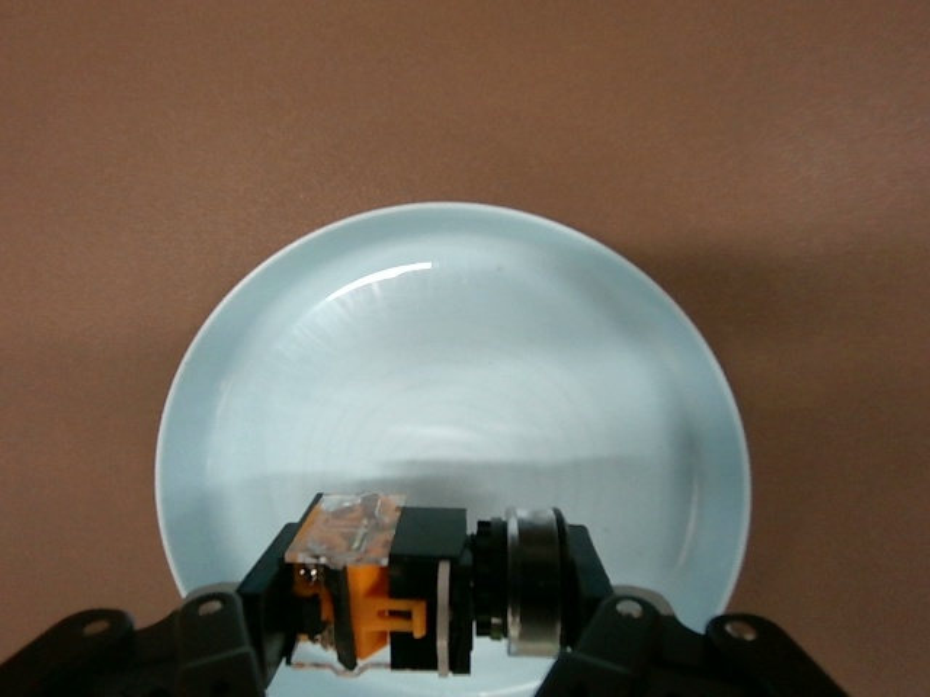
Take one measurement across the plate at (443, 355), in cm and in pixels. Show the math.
True span ≈ 17.4 cm
Edge pixels: (172, 387), (740, 427)
Span in the image = √((740 - 172)² + (427 - 387)²) = 569 px
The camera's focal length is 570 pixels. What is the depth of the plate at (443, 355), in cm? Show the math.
Distance from the camera = focal length × true span / span in the image = 570 × 17.4 / 569 = 17.4 cm
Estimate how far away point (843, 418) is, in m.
0.184
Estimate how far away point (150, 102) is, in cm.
18.0
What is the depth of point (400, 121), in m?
0.178
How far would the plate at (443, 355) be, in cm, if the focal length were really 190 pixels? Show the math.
Distance from the camera = focal length × true span / span in the image = 190 × 17.4 / 569 = 5.8 cm
